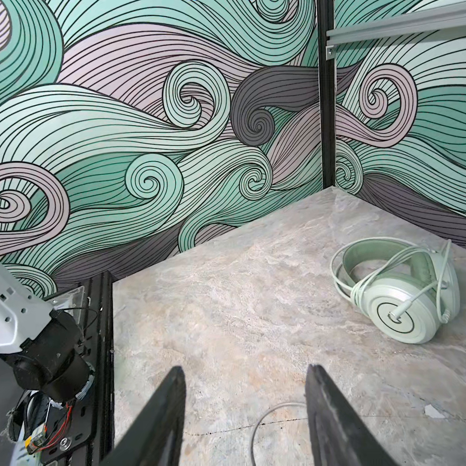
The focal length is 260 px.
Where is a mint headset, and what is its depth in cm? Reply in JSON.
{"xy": [409, 303], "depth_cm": 36.3}
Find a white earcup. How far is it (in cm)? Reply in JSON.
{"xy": [416, 326], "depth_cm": 37.3}
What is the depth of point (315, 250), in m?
0.630
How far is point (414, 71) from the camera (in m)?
0.540
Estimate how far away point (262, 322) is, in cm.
49.5
